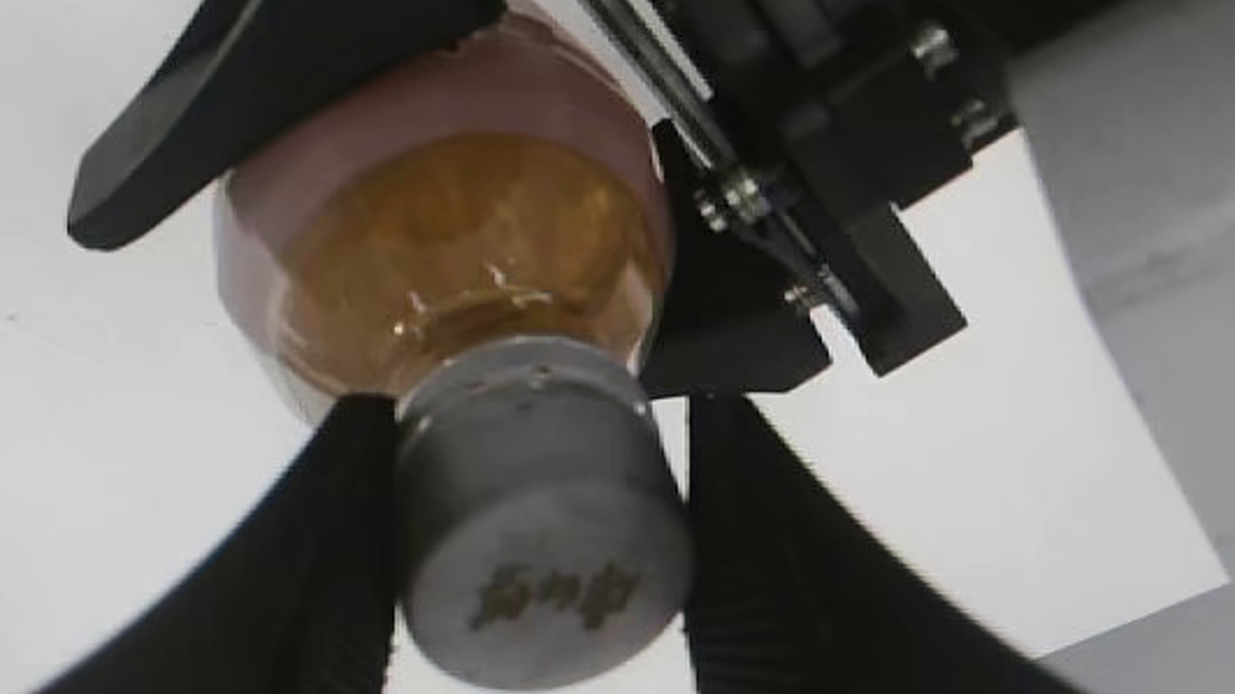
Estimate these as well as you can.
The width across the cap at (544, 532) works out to 27 millimeters.
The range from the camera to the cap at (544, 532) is 104 millimeters.
